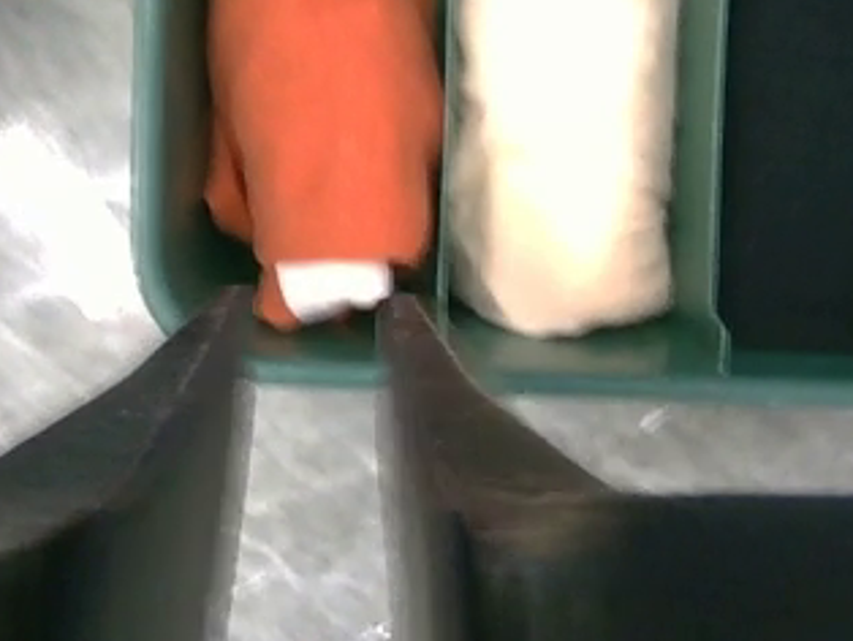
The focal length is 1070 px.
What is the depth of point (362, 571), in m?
0.309
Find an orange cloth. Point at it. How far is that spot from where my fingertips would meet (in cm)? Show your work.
Where the fingertips would meet: at (311, 314), depth ≈ 14.9 cm
Orange cloth: at (324, 85), depth ≈ 22.6 cm
Ahead = object depth - fingertip depth = 22.6 - 14.9 = 7.7 cm
Right of the fingertips ≈ 0.0 cm
Down from the fingertips ≈ -3.9 cm
Total distance = √(ahead² + right² + down²) = √(7.7² + 0.0² + (-3.9)²) = 8.6 cm
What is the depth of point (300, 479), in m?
0.308
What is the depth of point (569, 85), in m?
0.242
